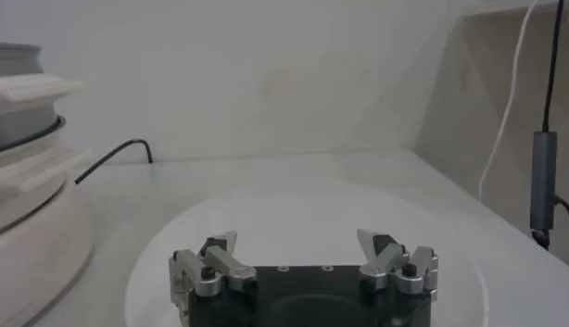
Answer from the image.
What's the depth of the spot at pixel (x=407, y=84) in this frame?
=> roughly 23.2 inches
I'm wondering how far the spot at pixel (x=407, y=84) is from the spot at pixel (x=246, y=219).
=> roughly 16.4 inches
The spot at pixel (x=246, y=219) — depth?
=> roughly 15.0 inches
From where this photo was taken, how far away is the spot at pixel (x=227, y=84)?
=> roughly 22.4 inches
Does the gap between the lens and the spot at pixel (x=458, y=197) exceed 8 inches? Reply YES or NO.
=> YES
